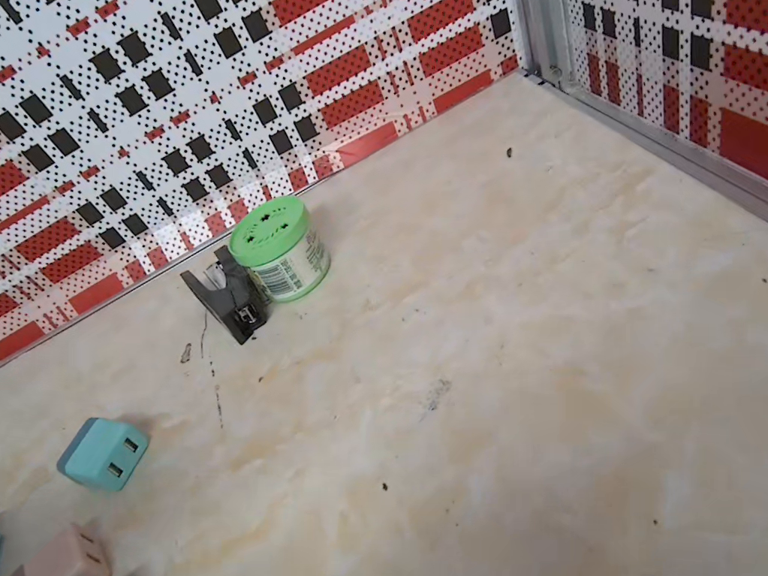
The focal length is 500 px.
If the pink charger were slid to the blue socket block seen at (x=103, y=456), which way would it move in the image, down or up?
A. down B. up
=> B.
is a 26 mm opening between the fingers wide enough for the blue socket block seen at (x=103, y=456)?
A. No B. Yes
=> A.
